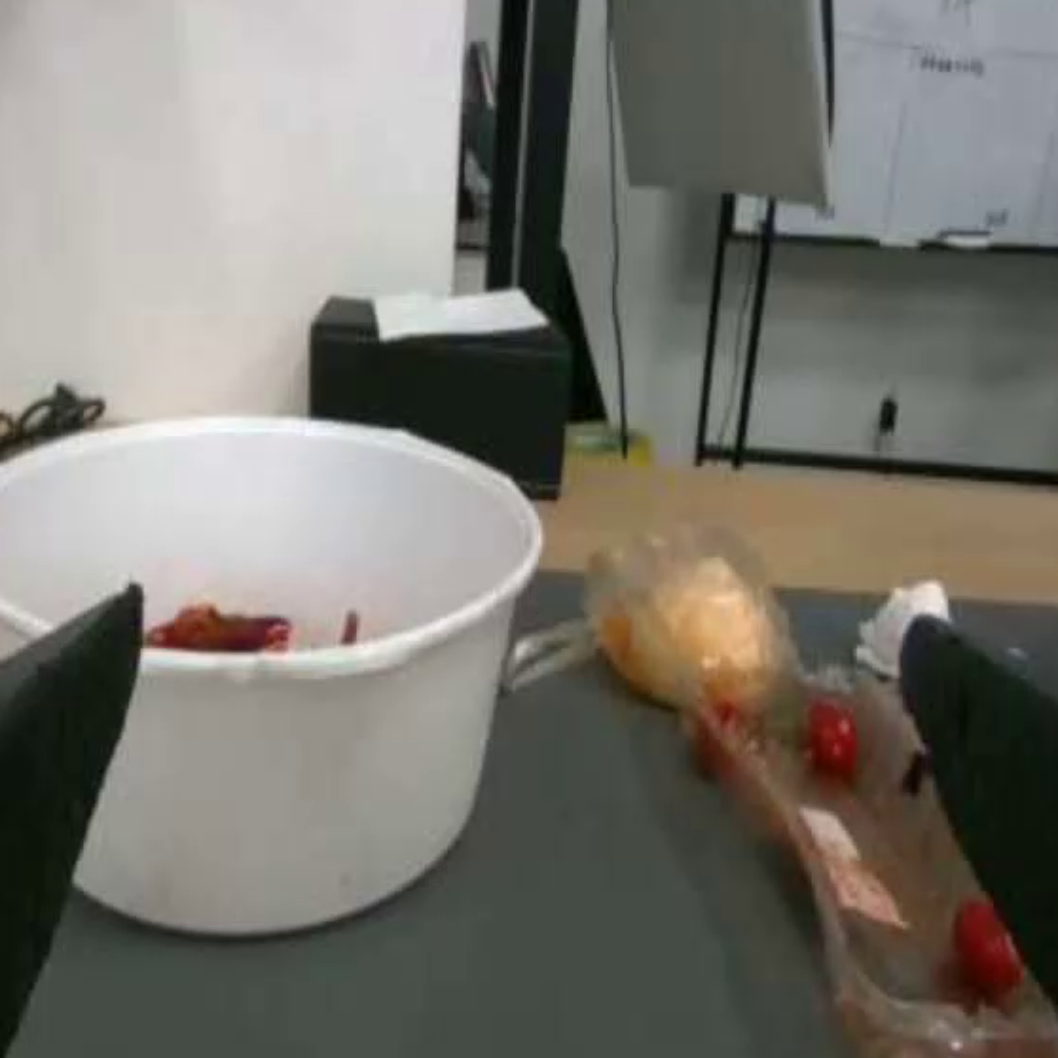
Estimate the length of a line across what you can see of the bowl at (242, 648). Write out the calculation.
Physical span ≈ 22.1 cm
Edge pixels: (242, 419), (242, 933)
Span in pixels = 933 - 419 = 514 px
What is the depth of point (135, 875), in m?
0.300
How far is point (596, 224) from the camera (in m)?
2.792
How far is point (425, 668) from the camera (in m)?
0.292
